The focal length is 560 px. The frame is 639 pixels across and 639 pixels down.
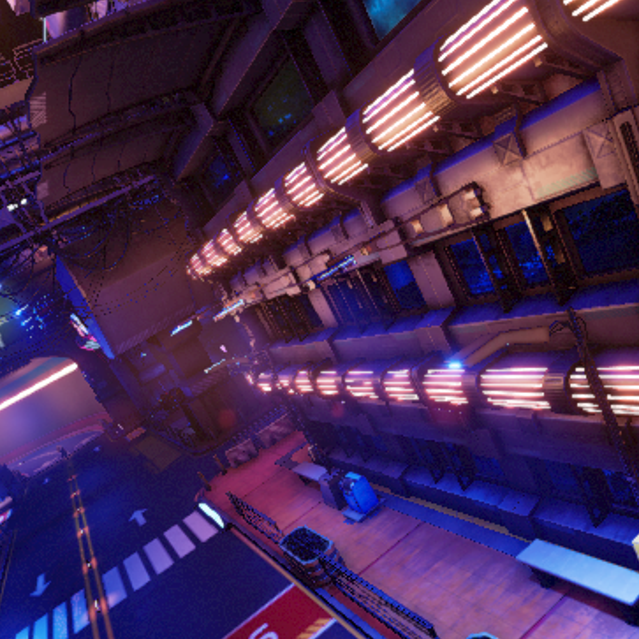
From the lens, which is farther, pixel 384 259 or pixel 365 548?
pixel 365 548

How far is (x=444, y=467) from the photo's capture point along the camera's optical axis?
602 inches

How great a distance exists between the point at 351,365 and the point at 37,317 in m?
31.4

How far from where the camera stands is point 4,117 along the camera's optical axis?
25.3m

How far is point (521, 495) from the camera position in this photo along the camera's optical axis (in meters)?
12.6

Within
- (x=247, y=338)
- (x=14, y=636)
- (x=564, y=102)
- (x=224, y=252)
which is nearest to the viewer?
(x=564, y=102)

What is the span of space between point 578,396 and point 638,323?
1.24 m

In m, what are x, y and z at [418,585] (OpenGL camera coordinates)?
(2.32, -6.27, -12.52)

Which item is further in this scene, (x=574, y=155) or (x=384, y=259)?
(x=384, y=259)

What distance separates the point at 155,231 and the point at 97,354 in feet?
102

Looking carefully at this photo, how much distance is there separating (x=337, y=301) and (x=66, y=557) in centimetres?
2204

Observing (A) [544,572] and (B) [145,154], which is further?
(B) [145,154]

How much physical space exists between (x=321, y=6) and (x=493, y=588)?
11.5 metres

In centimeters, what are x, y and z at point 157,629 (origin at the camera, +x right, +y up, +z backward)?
(-515, -983, -1628)

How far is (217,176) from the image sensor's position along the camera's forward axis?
1854 cm

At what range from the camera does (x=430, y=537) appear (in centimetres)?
1412

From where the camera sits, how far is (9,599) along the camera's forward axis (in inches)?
996

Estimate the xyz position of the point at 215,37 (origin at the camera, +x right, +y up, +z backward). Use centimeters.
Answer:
(-219, 565, -1267)

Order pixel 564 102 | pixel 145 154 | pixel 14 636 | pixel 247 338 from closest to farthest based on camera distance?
pixel 564 102, pixel 145 154, pixel 14 636, pixel 247 338

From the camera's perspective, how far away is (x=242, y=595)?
15.9 meters

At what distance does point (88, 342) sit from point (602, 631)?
153 ft

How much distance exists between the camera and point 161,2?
34.2 feet

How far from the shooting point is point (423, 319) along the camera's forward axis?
12219mm
